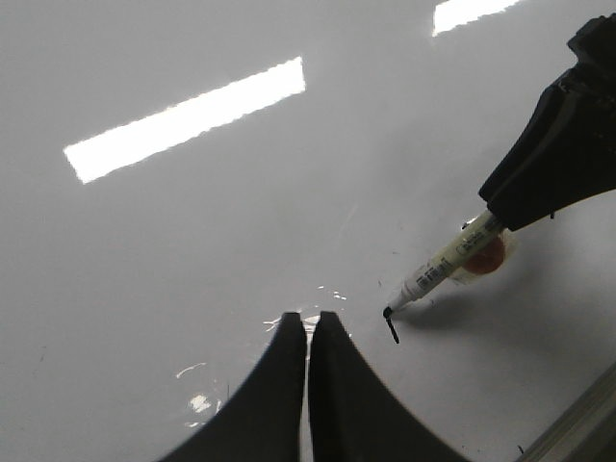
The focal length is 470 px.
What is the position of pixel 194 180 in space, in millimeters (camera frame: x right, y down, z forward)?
(-76, -21, 319)

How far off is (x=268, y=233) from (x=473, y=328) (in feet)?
0.490

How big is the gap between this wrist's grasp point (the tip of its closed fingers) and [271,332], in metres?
0.178

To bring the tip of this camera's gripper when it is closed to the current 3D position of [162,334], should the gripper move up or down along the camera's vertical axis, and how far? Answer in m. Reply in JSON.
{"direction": "down", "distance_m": 0.038}

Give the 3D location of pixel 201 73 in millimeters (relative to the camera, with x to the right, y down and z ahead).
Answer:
(-80, -103, 356)

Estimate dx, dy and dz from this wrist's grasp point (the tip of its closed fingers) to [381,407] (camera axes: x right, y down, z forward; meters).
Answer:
(0.012, -0.003, -0.042)

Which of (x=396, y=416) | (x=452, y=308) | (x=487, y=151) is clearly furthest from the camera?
(x=487, y=151)

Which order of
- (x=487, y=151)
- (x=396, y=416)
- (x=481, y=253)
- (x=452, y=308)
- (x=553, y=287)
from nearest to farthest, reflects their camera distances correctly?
(x=396, y=416), (x=481, y=253), (x=452, y=308), (x=553, y=287), (x=487, y=151)

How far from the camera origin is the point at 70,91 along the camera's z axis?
328 mm

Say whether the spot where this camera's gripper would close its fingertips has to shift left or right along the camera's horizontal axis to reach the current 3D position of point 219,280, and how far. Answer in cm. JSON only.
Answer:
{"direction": "left", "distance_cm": 5.5}

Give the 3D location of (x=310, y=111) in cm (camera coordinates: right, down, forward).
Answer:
(0.2, -7.7, 36.2)

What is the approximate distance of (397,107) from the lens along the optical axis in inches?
14.97

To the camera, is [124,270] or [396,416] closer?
[396,416]

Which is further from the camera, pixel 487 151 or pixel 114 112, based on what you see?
pixel 487 151

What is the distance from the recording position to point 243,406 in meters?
0.072

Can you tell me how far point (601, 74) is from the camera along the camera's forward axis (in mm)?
226

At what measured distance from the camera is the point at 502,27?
0.441 m

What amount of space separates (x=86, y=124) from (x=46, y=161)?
0.035m

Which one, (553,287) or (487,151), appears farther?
(487,151)

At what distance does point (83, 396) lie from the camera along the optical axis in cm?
25.5

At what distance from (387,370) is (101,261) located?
18.5 cm

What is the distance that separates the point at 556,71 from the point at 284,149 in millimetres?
269

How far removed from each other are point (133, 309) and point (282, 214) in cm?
11.0

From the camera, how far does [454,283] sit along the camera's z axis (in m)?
0.325

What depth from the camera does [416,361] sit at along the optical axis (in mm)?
298

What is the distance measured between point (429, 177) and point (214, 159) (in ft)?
0.526

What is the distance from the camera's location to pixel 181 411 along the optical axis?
0.857 feet
